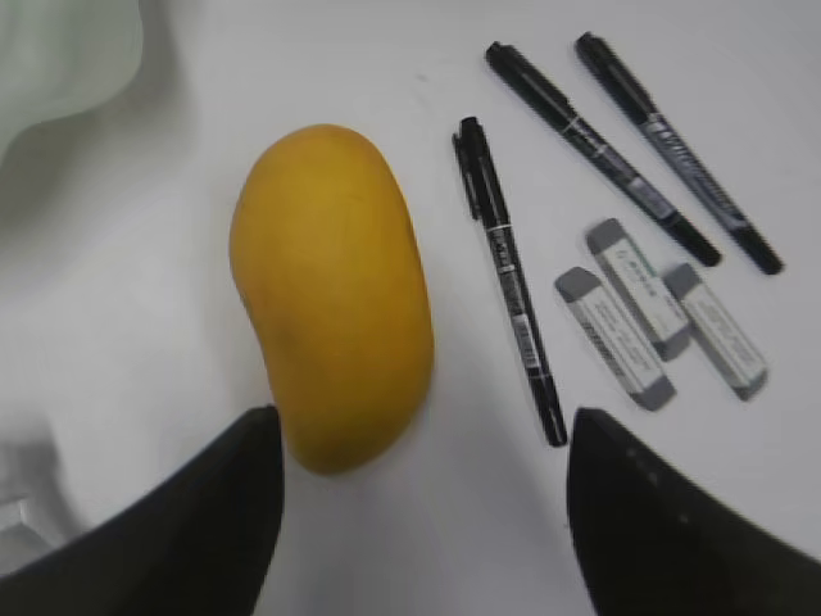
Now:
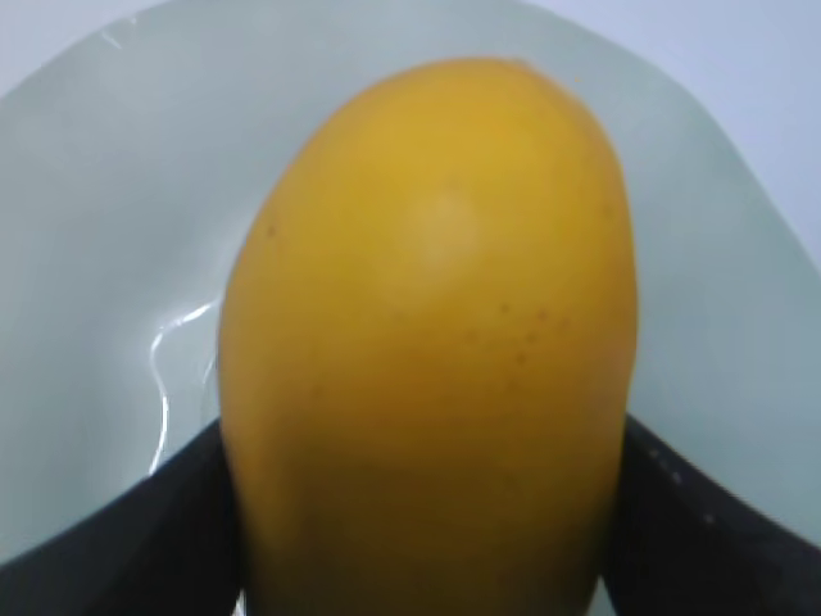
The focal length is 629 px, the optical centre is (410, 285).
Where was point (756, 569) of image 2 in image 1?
on the gripper
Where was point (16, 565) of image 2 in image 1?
on the gripper
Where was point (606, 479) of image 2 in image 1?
on the gripper
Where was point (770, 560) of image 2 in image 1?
on the gripper
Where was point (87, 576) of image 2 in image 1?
on the gripper
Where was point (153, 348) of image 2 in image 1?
out of view
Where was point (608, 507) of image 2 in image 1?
on the gripper
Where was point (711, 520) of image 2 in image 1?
on the gripper
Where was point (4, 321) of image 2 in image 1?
out of view
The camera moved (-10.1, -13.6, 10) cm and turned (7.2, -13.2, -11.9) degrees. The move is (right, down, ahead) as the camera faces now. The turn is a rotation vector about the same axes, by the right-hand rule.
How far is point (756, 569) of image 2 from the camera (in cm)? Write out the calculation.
Match in image 1: it moves with the camera, so can't triangulate
Depth by eye: about 6.9 cm
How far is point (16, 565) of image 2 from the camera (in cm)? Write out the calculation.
Match in image 1: it moves with the camera, so can't triangulate
Depth by eye: about 6.9 cm
